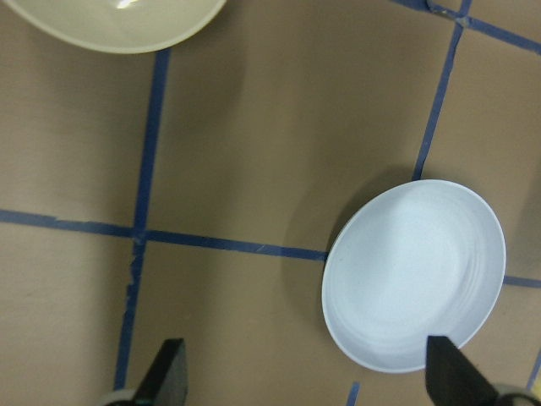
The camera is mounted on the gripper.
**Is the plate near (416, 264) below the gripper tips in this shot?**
no

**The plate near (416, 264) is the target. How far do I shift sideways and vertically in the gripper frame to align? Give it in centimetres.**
right by 13.5 cm / down by 3.3 cm

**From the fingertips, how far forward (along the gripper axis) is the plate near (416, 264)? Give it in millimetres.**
approximately 248 mm

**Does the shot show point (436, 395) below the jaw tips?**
yes

